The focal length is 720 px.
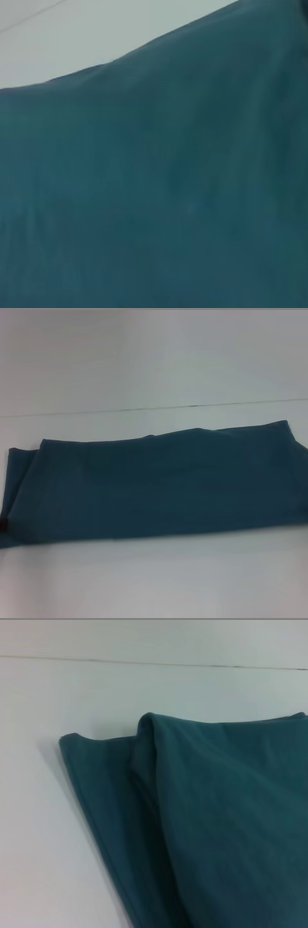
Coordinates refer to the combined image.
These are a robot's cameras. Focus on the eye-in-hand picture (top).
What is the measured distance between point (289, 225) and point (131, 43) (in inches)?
7.29

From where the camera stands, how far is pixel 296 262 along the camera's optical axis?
231 mm

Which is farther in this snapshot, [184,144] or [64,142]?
[64,142]

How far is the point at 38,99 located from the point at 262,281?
159mm

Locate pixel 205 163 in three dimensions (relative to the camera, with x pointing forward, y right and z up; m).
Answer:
(0.272, 0.019, -0.004)

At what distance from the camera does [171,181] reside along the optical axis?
0.919 ft

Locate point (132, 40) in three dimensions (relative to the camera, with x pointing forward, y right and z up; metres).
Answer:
(0.392, -0.012, 0.062)

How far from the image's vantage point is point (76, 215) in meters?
0.316

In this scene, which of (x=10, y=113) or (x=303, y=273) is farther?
(x=10, y=113)

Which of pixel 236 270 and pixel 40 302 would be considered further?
pixel 40 302

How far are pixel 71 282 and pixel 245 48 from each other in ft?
0.398

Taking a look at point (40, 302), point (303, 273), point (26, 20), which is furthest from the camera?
point (26, 20)

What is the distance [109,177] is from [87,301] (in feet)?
0.167

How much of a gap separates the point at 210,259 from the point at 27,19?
0.274 m

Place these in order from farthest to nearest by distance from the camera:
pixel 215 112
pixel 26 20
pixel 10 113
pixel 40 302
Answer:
pixel 26 20 > pixel 10 113 > pixel 40 302 > pixel 215 112

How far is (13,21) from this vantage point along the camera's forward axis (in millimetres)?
490

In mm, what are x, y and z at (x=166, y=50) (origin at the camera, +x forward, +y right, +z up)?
(310, 6, 45)

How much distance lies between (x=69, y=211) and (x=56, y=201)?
1.0 cm

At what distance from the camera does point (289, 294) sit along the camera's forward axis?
0.231 meters

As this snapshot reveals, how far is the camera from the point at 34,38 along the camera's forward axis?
461 millimetres

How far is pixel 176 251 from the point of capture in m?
0.272

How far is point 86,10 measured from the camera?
0.437 m

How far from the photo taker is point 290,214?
0.777ft
